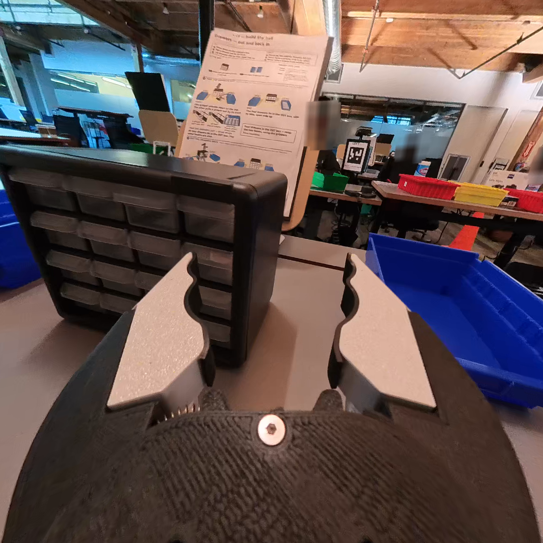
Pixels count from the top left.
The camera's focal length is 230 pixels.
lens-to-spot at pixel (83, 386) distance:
61 millimetres
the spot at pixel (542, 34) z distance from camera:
3880 millimetres
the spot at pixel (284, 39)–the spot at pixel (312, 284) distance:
580 millimetres
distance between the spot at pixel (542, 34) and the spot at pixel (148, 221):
7191 millimetres
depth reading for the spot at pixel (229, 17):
4823 millimetres
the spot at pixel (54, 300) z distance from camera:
294 millimetres
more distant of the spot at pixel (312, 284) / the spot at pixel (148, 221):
The spot at pixel (312, 284)
